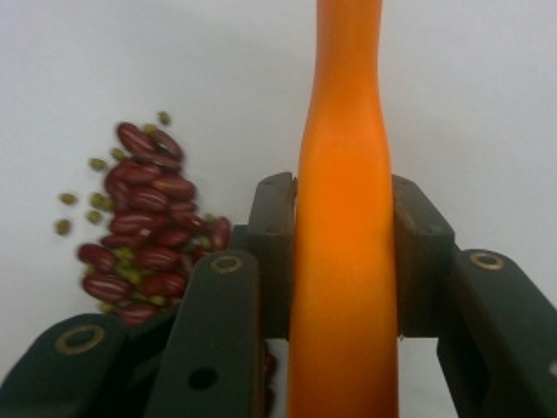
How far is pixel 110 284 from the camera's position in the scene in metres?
0.135

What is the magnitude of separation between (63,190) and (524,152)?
19.5 cm

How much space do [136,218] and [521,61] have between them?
19.2 cm

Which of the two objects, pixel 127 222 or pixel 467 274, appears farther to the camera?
pixel 127 222

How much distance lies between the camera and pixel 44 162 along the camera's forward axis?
0.143m

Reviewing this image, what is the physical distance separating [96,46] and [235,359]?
151 mm

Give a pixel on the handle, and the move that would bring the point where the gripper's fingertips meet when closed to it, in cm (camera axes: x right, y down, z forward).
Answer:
(343, 253), offset (-0.4, 0.2, -3.6)

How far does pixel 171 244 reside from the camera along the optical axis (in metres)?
0.137

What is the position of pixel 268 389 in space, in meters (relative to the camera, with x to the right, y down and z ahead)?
(-0.003, 0.059, 0.125)

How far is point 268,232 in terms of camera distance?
7.6 centimetres

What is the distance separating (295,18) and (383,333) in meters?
0.147

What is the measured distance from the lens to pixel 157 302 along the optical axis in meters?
0.133

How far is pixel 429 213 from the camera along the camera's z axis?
80mm

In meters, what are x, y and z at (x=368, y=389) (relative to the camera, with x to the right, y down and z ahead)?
(0.017, 0.034, 0.070)

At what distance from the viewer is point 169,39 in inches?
6.30

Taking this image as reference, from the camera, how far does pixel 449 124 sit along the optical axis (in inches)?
6.55

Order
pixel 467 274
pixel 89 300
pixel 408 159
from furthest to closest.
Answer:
1. pixel 408 159
2. pixel 89 300
3. pixel 467 274
